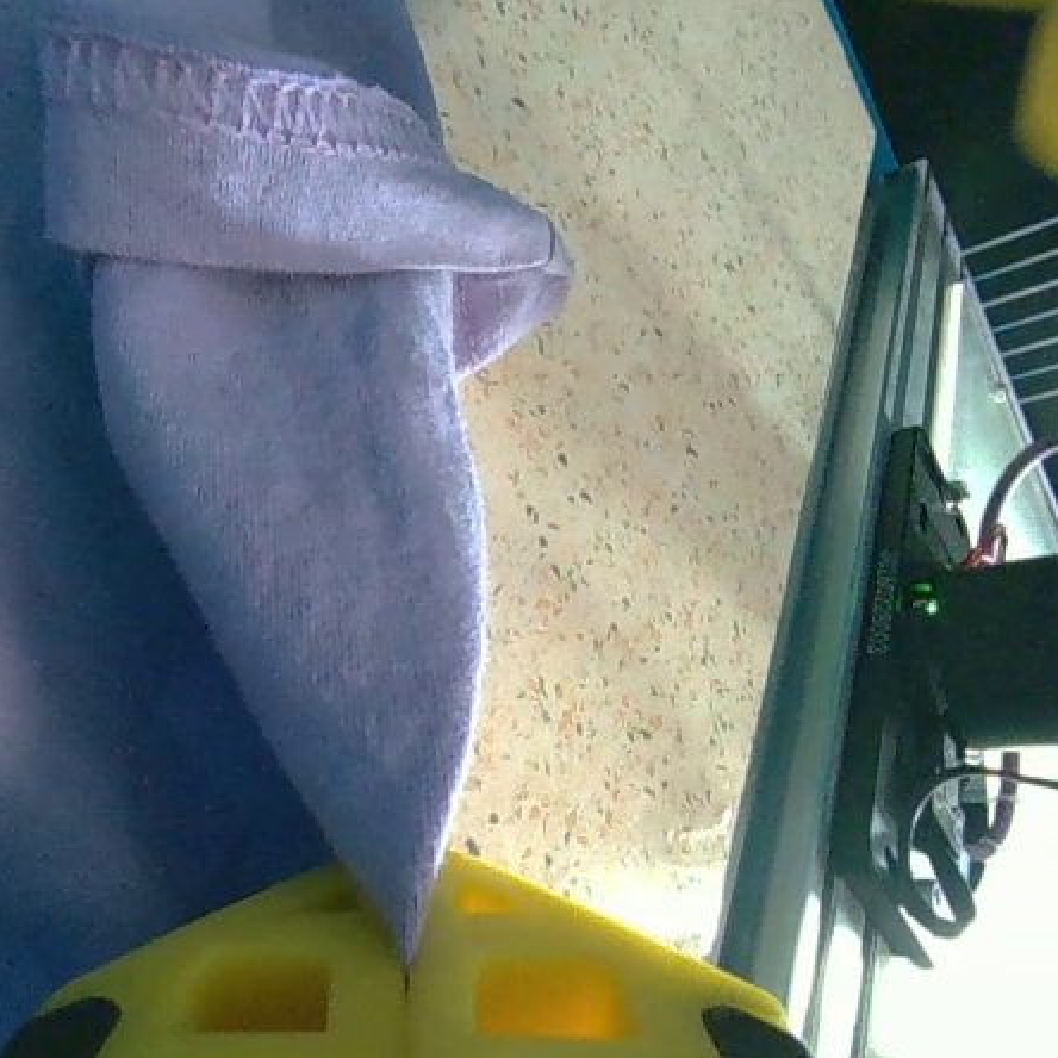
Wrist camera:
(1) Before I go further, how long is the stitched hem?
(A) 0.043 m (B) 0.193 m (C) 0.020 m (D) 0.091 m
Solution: A
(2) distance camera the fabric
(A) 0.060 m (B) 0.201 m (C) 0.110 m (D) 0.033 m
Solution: C
